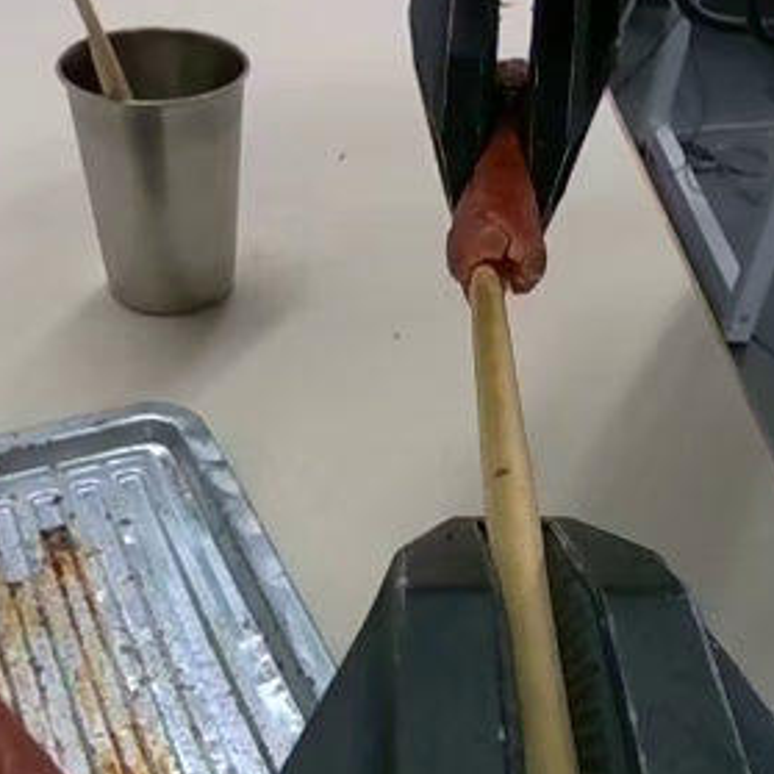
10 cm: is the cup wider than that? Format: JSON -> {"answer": false}
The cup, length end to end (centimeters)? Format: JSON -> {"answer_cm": 9.9}
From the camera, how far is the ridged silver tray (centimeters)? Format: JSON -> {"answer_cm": 30.1}
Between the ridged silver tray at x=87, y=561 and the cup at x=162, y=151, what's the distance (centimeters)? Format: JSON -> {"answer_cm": 14.3}
